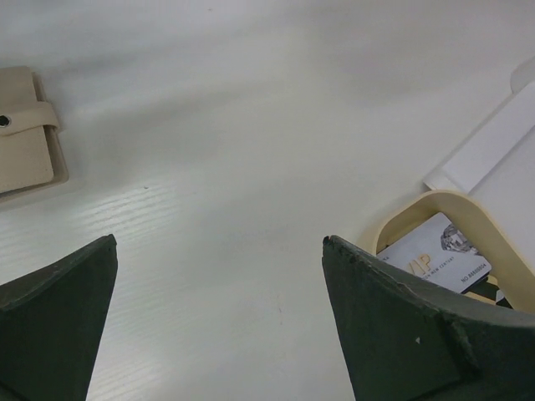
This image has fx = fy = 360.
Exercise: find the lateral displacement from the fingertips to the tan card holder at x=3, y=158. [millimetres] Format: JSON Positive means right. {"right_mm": -157}
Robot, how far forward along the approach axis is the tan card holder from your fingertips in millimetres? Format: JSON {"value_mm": 108}
